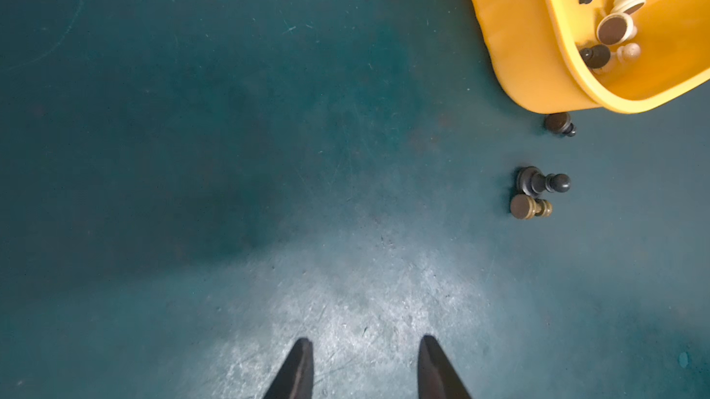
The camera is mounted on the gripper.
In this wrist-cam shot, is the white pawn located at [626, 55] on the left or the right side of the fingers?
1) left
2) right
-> 2) right
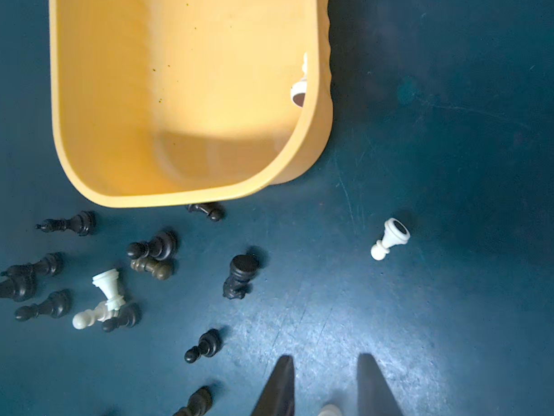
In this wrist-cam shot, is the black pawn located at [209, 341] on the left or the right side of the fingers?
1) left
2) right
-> 1) left
